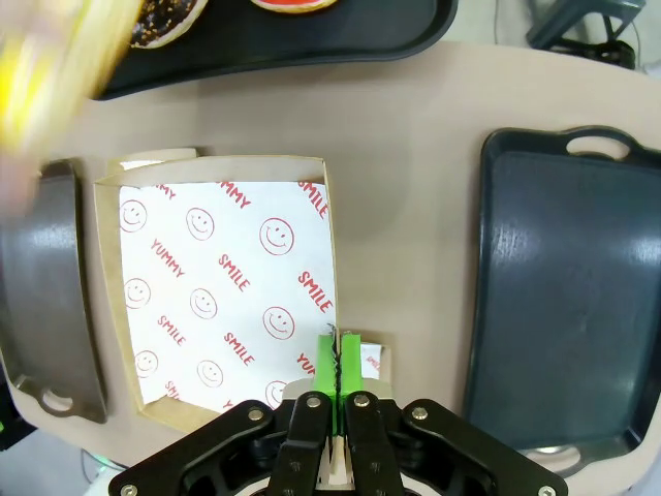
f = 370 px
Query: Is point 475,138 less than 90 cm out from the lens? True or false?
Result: True
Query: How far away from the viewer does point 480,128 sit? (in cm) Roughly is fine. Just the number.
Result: 35
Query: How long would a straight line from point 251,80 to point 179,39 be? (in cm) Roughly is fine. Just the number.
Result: 11
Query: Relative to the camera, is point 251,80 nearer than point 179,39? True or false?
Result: False
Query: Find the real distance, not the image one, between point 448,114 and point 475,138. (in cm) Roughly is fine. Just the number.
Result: 4
